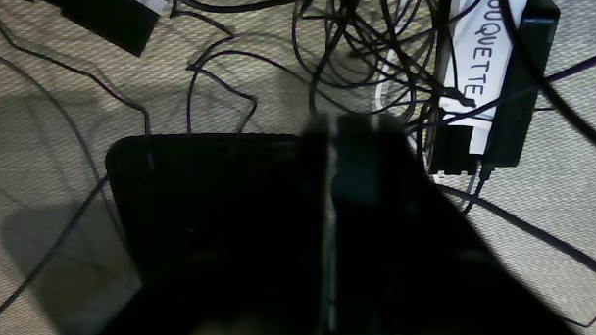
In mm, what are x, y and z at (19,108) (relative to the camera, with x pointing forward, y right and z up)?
(768, -375, 80)

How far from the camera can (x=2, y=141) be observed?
2.626ft

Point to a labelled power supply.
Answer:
(489, 51)

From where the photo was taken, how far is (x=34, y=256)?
91.7cm

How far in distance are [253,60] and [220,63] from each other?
1.76 inches

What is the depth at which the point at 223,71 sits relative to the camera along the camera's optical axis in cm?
71.7

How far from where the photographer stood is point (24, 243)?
0.902 metres

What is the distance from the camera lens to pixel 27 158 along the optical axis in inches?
32.00

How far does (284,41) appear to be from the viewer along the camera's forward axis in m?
0.688

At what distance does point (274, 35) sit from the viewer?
68.7 centimetres

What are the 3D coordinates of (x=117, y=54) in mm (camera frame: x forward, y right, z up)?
(716, -229, 145)

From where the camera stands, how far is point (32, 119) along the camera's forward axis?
0.777 m
